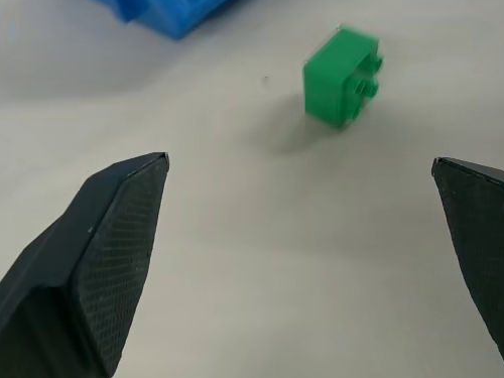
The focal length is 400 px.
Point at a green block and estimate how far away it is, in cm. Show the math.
Location: (339, 74)
Edge pixels: (320, 119), (363, 34)
Apparent size = √((363 − 320)² + (119 − 34)²) = 95 px
Real size ≈ 4.3 cm
Depth = focal length × real size / apparent size = 400 × 4.3 / 95 = 18.1 cm
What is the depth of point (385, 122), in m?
0.181
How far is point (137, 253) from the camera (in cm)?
7.8
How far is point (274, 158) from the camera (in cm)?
17.8
